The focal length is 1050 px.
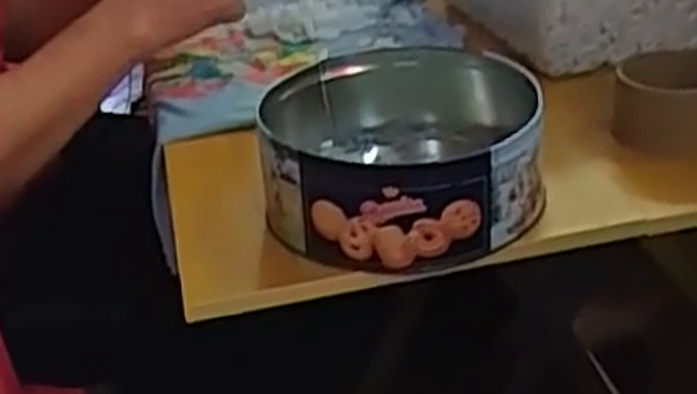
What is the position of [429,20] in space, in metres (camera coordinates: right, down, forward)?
(0.085, -0.184, 1.092)

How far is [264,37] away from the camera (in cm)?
108.7

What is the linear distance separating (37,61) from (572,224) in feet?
1.419

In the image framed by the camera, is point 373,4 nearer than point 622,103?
No

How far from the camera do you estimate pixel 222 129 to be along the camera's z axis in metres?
0.888

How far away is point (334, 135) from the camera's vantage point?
846 millimetres

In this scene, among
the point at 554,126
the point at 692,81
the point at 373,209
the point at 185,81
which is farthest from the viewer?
the point at 185,81

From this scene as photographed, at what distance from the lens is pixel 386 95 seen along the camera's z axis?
32.20 inches

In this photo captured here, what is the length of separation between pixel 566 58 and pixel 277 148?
1.188ft

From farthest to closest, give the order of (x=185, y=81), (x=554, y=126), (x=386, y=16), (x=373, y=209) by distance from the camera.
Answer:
(x=386, y=16)
(x=185, y=81)
(x=554, y=126)
(x=373, y=209)

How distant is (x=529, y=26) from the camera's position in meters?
1.010

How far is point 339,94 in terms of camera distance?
818mm

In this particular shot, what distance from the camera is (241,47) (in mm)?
1082

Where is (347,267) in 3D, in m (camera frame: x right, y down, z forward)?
(0.000, 0.044, 0.653)

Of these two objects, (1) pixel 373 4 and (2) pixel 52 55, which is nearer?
(2) pixel 52 55

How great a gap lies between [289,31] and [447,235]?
1.652 feet

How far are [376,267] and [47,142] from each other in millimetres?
311

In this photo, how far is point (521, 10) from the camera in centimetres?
101.5

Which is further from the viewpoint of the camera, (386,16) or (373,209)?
(386,16)

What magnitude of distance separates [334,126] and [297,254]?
191 millimetres

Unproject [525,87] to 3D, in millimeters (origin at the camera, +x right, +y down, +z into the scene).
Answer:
(127, -78, 749)

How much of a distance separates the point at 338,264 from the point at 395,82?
0.204 m

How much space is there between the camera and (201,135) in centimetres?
88.7
